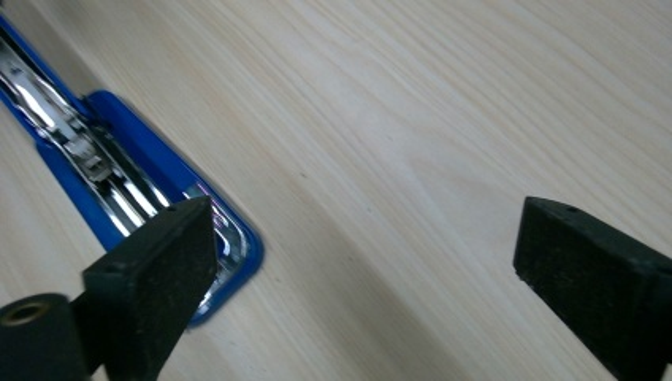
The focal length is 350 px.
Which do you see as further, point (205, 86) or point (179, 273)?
point (205, 86)

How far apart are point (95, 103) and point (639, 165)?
11.47 inches

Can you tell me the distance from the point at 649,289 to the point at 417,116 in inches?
5.62

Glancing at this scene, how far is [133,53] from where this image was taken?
206mm

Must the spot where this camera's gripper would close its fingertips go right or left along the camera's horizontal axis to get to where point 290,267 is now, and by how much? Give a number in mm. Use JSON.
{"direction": "left", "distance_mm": 31}

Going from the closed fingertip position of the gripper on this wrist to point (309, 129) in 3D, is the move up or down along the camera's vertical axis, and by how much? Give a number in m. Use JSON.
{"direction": "up", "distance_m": 0.040}

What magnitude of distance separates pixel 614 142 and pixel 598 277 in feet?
0.513

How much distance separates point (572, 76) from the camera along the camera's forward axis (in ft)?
0.642

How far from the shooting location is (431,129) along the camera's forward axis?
0.617ft

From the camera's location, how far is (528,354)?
6.16 inches

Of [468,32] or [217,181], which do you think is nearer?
[217,181]

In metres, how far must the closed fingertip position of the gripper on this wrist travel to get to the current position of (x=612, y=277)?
0.065

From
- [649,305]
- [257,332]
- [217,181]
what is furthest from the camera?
[217,181]

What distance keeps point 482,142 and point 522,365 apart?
0.110 meters

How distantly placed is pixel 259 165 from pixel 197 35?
9.5 centimetres

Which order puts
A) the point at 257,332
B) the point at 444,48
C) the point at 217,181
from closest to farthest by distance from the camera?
the point at 257,332 → the point at 217,181 → the point at 444,48

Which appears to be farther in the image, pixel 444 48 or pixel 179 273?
pixel 444 48

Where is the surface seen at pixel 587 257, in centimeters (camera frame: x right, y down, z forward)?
(5.3, 1.4, 7.2)

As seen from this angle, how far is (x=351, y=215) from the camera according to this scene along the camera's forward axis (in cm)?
17.6

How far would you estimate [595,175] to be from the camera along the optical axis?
0.179 meters

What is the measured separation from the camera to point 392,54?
0.202m

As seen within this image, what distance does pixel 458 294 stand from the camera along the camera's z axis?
164 mm

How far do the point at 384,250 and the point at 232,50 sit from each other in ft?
0.480

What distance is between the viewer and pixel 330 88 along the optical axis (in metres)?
0.196

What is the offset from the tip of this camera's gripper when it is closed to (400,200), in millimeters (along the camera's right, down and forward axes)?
(24, -1, 65)

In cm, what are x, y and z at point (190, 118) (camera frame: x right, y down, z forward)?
(-8.1, -4.0, 19.3)

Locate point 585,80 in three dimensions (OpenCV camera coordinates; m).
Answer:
(0.143, -0.063, 0.195)
